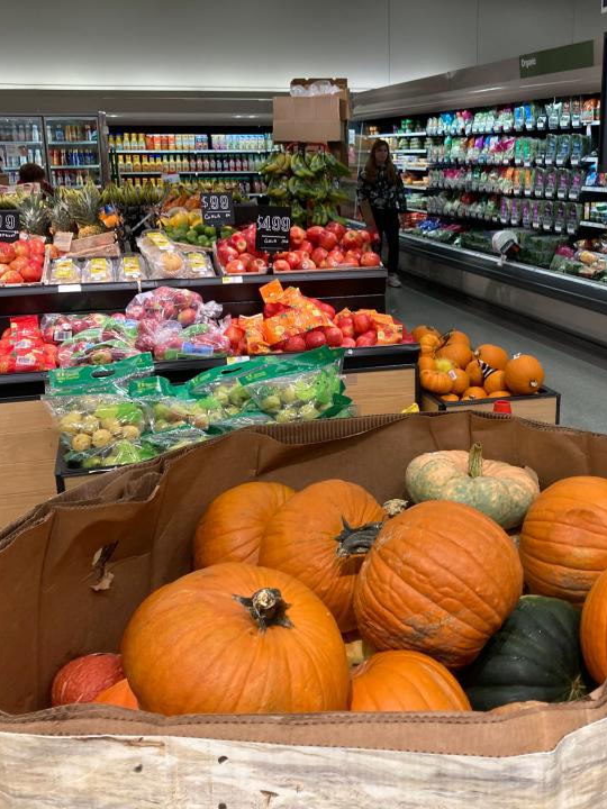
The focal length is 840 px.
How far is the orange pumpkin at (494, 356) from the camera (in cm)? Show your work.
Edge pixels: (477, 347), (506, 364)
Real span ≈ 16.7 cm
Apparent span = √((506 − 477)² + (364 − 347)²) = 34 px
Depth = focal length × real span ÷ apparent span = 840 × 16.7 ÷ 34 = 412.6 cm
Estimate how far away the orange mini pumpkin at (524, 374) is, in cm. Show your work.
Edge pixels: (524, 353), (524, 395)
Real span ≈ 19.5 cm
Apparent span = 395 − 353 = 42 px
Depth = focal length × real span ÷ apparent span = 840 × 19.5 ÷ 42 = 390.0 cm
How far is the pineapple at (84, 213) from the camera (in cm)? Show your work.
Edge pixels: (81, 185), (93, 234)
Real span ≈ 30.7 cm
Apparent span = √((93 − 81)² + (234 − 185)²) = 50 px
Depth = focal length × real span ÷ apparent span = 840 × 30.7 ÷ 50 = 515.8 cm
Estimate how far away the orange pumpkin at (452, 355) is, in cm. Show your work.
Edge pixels: (437, 355), (472, 355)
Real span ≈ 17.3 cm
Apparent span = 472 − 437 = 35 px
Depth = focal length × real span ÷ apparent span = 840 × 17.3 ÷ 35 = 415.2 cm
